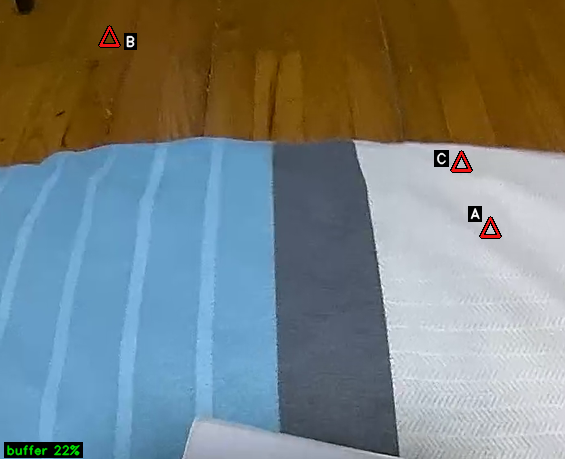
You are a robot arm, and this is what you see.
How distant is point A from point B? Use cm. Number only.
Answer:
90.9
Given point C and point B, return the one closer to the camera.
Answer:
point C
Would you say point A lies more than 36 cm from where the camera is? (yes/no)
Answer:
no
